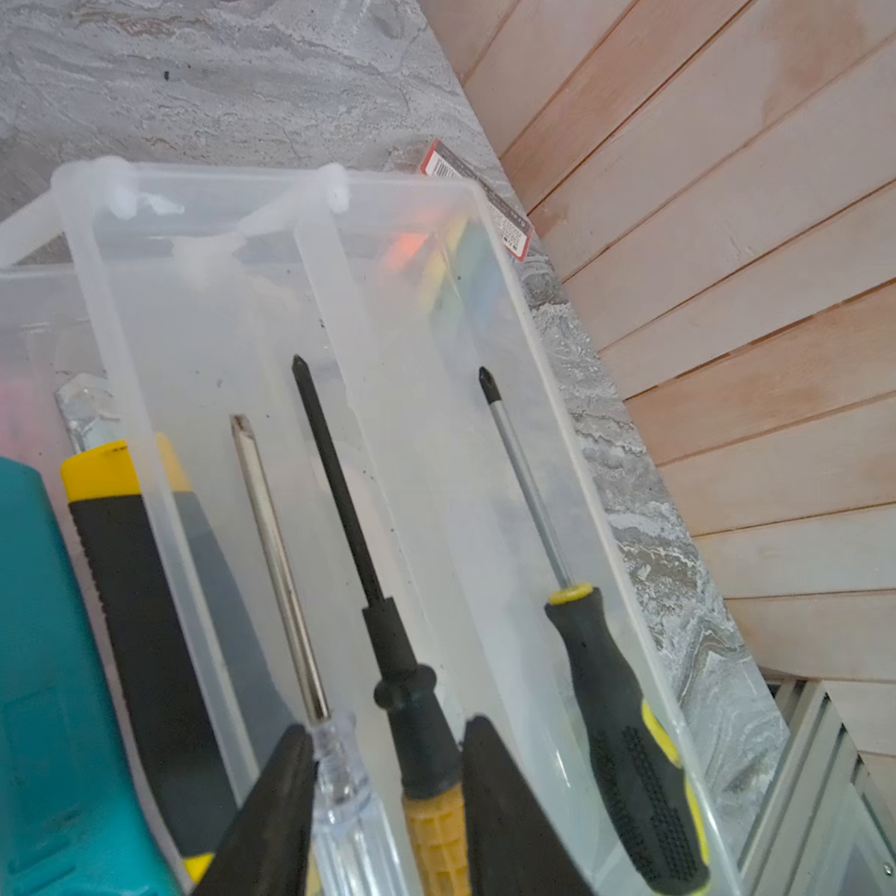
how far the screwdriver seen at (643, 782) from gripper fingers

It measures 9.6 cm.

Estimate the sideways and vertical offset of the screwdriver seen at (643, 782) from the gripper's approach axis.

You'd move 7.5 cm right and 5.4 cm down.

